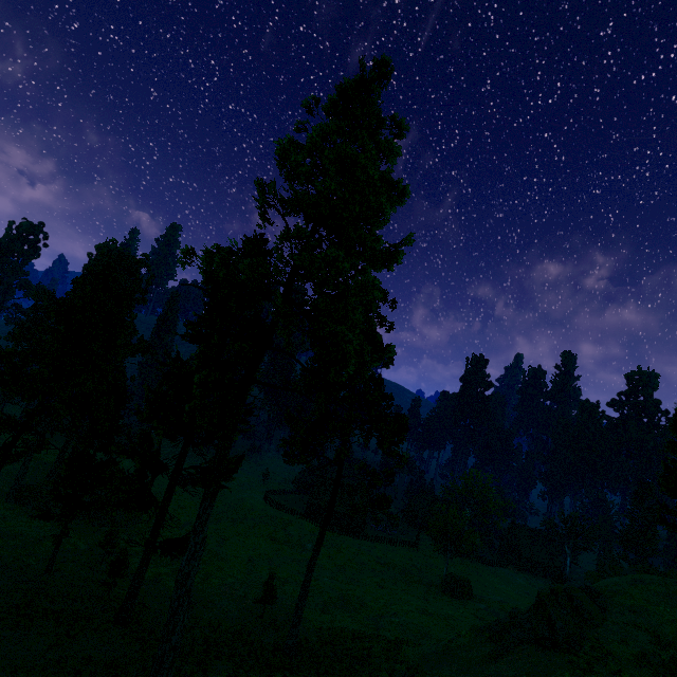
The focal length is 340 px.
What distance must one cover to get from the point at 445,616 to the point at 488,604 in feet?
30.2

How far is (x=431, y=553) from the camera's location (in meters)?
61.7

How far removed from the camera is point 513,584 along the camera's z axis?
6041cm

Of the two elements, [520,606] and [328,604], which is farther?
[520,606]

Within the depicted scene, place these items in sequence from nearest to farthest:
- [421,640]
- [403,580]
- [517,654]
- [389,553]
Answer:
[517,654]
[421,640]
[403,580]
[389,553]

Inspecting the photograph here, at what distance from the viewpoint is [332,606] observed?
3559 centimetres

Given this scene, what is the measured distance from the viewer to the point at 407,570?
5088 cm

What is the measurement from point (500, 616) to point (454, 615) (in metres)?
5.82

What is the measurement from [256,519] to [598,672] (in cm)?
4553

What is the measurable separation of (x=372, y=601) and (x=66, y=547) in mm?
32921

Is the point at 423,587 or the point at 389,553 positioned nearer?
the point at 423,587

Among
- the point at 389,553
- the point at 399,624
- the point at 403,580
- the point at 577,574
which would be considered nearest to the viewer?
the point at 399,624

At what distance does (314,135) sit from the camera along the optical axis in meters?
20.5

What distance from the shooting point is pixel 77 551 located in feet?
114

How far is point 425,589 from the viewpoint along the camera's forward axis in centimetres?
4444

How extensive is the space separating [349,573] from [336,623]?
15849 mm

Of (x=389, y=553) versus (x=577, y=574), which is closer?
(x=389, y=553)

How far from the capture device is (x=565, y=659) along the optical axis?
21750mm

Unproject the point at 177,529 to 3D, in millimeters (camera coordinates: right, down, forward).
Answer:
(-22041, 26088, 46250)

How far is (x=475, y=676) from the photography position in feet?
78.8

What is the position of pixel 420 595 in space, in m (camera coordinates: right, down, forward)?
(10.18, 31.85, 42.03)

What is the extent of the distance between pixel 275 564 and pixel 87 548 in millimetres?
20992

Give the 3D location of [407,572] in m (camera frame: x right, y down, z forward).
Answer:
(10.26, 34.70, 50.12)
